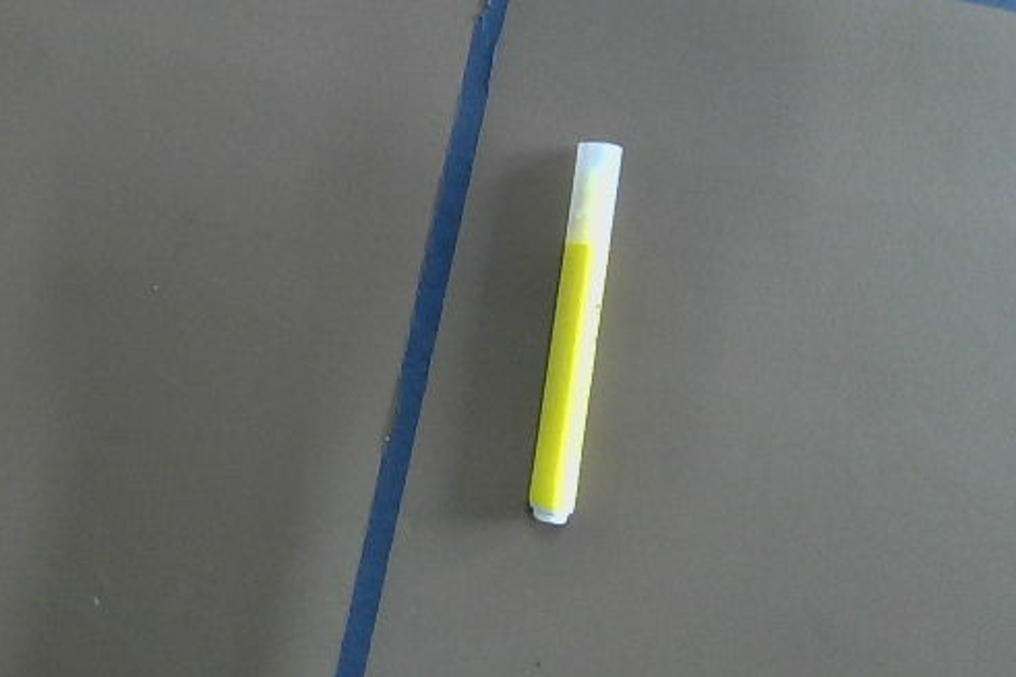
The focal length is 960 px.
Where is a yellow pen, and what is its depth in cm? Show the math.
Pixel: (555, 477)
Opposite edges: (548, 523), (601, 144)
Span in pixels = sqrt((601 - 548)**2 + (523 - 144)**2) = 383 px
Real span ~ 13.2 cm
Distance from the camera = focal length * real span / span in pixels = 960 * 13.2 / 383 = 33.1 cm
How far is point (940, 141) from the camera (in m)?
0.341
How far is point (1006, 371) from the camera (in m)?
0.339
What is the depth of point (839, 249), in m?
0.341
